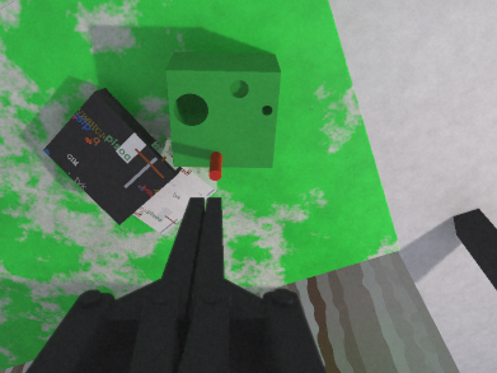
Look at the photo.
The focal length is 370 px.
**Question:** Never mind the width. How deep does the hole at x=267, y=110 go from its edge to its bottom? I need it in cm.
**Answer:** 1.5cm

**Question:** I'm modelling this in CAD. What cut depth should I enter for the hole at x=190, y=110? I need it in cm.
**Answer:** 4.0cm

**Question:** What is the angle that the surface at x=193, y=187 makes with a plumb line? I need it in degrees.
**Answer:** 90°

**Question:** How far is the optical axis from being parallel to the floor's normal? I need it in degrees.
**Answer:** 36°

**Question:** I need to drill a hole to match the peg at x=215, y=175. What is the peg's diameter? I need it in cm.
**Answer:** 1.5cm

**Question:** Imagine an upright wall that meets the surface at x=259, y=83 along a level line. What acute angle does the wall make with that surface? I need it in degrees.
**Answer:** 90°

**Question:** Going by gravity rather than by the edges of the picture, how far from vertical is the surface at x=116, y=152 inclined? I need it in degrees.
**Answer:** 74°

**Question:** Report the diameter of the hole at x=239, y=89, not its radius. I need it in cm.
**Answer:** 2.1cm

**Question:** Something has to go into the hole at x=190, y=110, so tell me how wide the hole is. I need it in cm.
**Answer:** 4.1cm

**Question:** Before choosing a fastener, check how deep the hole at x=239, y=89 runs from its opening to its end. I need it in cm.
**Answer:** 0.7cm

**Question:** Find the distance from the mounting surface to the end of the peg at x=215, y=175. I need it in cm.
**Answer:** 4.2cm

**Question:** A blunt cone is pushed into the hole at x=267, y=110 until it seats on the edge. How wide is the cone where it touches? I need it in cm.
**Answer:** 1.3cm

